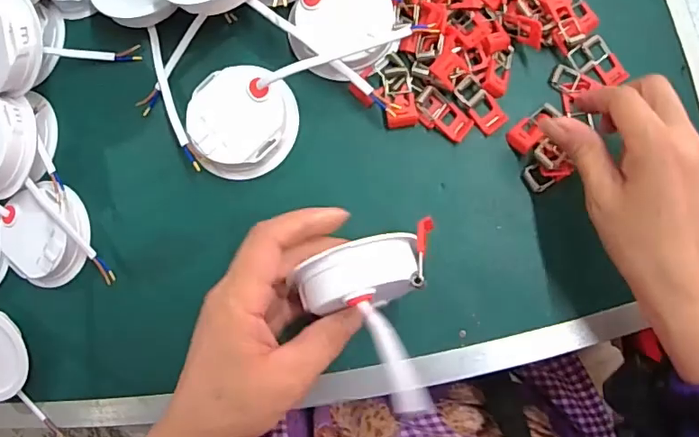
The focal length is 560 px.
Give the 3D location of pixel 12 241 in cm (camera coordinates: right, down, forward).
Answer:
(-22.7, 1.9, 32.5)

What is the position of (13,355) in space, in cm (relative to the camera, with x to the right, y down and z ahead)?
(-22.0, 9.4, 30.9)

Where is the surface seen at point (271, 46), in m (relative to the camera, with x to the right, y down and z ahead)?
(-0.051, -0.110, 0.342)

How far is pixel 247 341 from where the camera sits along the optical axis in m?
0.248

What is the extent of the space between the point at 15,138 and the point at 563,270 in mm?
350

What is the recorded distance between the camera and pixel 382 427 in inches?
14.67

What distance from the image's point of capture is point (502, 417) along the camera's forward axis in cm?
35.8

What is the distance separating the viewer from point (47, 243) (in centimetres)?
31.9

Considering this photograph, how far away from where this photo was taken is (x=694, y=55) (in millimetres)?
331

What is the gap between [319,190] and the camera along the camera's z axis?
335 millimetres

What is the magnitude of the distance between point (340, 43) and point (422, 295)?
15.7 centimetres

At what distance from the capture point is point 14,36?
0.268 meters

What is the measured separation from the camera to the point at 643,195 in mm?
239

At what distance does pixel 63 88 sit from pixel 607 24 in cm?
38.4

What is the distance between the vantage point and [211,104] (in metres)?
0.320
